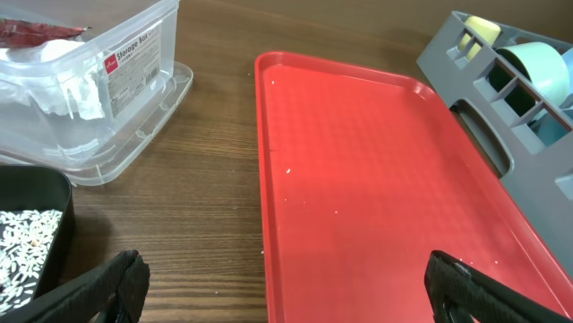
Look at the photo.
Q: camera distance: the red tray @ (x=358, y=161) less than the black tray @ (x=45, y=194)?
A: no
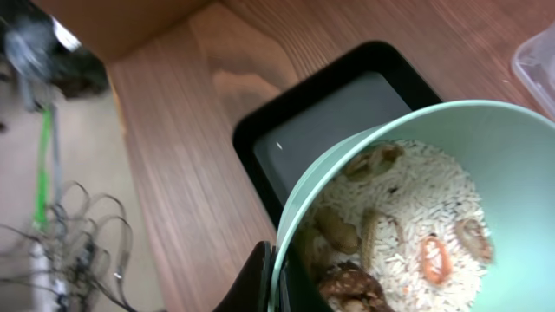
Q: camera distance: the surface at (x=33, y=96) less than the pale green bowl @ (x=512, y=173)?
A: no
